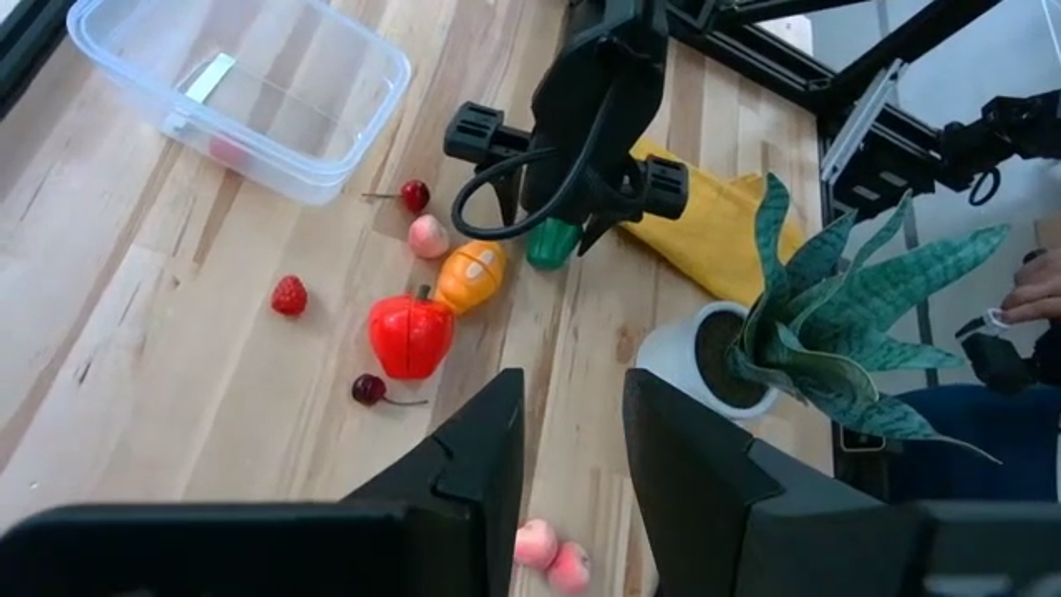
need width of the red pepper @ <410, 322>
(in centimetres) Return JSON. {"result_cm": 5.7}
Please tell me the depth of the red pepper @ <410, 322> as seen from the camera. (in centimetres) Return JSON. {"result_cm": 35.8}
